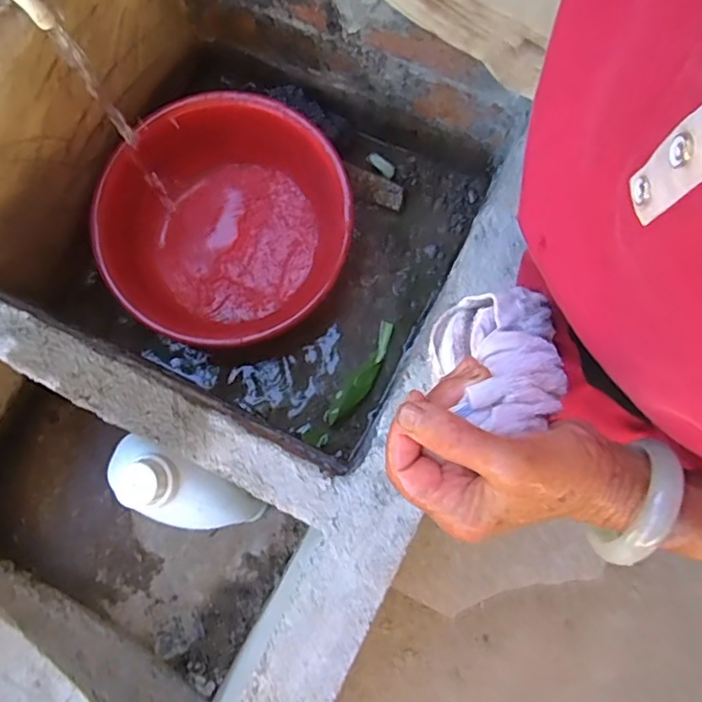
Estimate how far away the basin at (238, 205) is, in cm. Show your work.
Edge pixels: (90, 220), (353, 220)
Actual size ≈ 37.8 cm
Size in pixels = 353 − 90 = 263 px
Focal length ≈ 570 px
Distance from the camera = focal length × actual size / size in pixels = 570 × 37.8 / 263 = 81.9 cm
